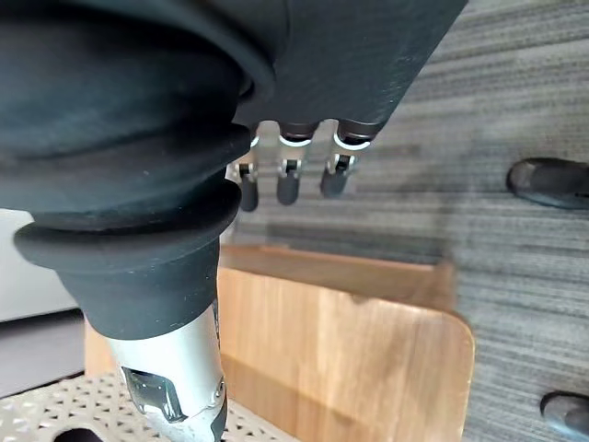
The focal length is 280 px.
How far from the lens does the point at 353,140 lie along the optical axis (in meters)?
0.117

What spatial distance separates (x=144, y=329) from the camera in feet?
0.226

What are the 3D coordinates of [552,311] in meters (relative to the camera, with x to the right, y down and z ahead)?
(0.432, 0.127, 0.447)

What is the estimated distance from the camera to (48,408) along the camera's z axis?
0.207 m

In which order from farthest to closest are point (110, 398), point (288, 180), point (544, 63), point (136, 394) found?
1. point (544, 63)
2. point (110, 398)
3. point (288, 180)
4. point (136, 394)

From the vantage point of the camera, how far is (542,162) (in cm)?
42.9

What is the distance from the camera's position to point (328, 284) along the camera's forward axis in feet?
0.742

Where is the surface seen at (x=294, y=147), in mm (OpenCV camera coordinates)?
(4, -38, 125)

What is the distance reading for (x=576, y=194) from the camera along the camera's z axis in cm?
40.0

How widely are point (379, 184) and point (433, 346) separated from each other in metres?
0.446

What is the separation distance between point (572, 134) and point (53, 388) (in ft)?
2.367

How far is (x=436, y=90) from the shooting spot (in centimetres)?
51.2

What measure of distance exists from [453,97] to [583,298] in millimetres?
390

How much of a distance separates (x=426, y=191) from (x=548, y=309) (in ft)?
0.894

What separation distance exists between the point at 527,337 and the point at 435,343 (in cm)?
44.2

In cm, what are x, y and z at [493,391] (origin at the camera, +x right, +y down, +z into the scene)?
(37.0, 28.2, 49.4)

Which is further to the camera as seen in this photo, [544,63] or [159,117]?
[544,63]

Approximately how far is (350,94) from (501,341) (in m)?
0.592

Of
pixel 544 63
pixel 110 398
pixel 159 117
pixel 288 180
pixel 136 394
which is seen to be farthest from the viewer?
pixel 544 63

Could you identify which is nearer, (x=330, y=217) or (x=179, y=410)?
(x=179, y=410)

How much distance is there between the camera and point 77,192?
0.145ft

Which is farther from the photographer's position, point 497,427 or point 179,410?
point 497,427

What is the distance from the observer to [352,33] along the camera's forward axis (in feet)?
0.167
